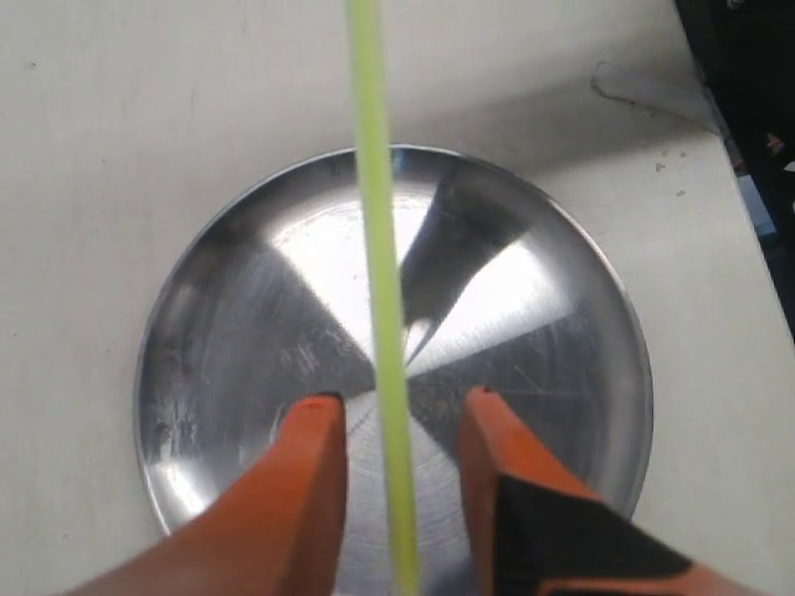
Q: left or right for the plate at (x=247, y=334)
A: Left.
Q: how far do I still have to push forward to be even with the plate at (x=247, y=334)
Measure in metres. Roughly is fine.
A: 0.20m.
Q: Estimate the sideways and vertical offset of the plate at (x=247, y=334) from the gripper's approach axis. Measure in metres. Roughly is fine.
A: Left: 0.08m, then down: 0.08m.
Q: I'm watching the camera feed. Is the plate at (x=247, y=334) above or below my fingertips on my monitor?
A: Above.
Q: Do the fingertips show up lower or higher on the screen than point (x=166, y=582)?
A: Higher.
